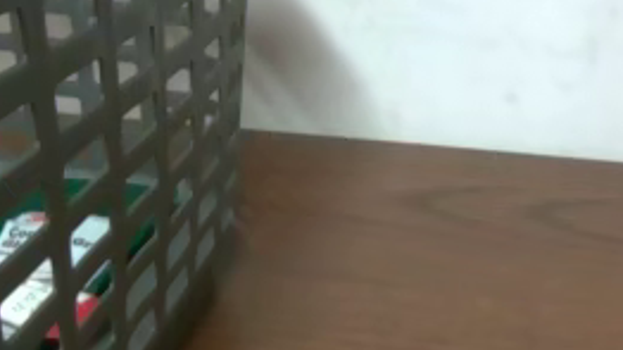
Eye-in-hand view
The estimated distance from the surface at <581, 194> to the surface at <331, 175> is 7.2 inches.
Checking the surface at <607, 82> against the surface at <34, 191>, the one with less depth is the surface at <34, 191>.
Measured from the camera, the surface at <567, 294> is 16.8 inches away.
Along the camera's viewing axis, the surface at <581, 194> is 21.3 inches out.
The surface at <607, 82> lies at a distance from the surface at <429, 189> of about 6.4 inches.
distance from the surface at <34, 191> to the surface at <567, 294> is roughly 12.2 inches
